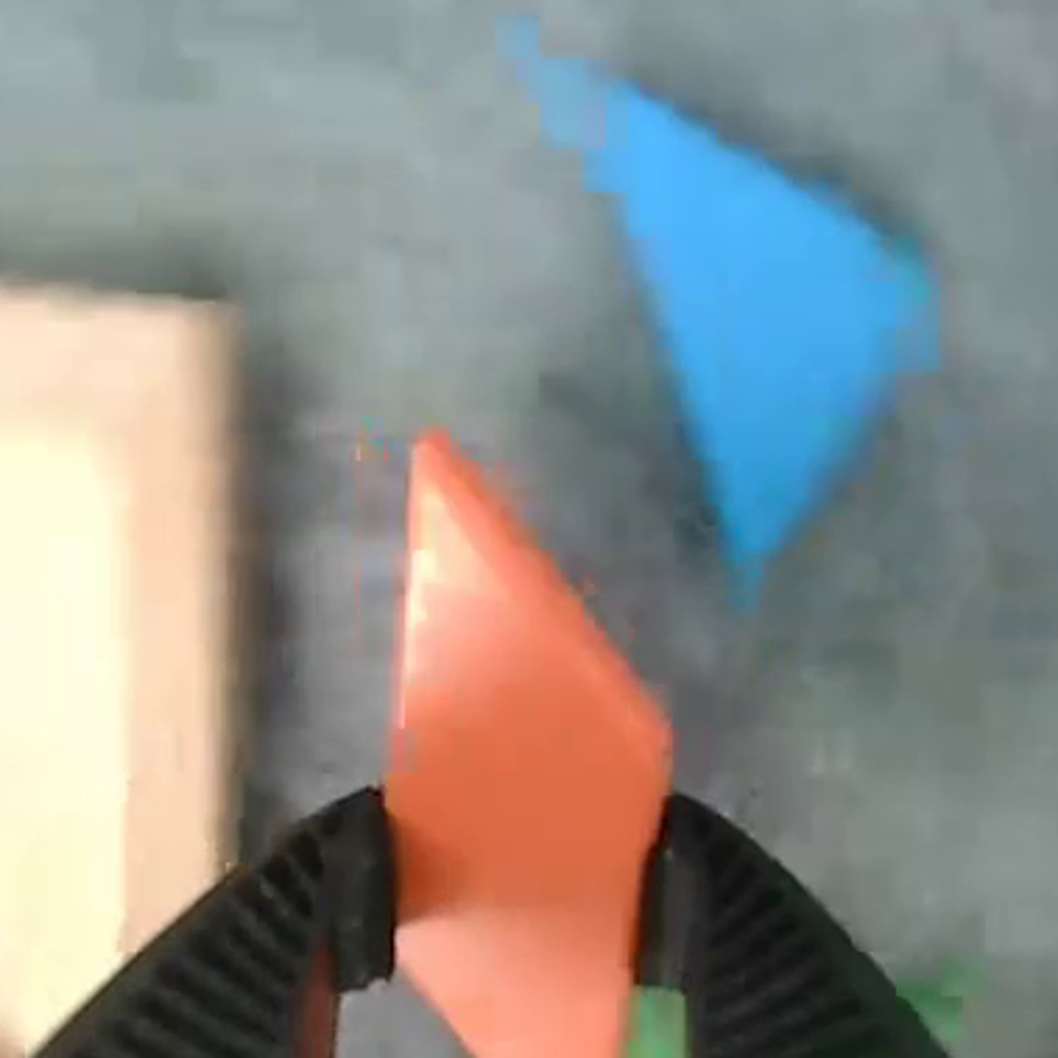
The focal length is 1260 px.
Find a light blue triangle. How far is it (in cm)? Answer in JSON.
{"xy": [769, 305], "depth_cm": 11.9}
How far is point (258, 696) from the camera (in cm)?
14.2
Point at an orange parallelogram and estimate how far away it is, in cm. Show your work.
Position in the image: (517, 741)
Opposite edges: (385, 798), (658, 821)
Size in the image = √((658 - 385)² + (821 - 798)²) = 274 px
True size ≈ 2.6 cm
Distance from the camera = focal length × true size / size in the image = 1260 × 2.6 / 274 = 12.0 cm
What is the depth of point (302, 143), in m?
0.121
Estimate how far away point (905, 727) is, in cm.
14.4
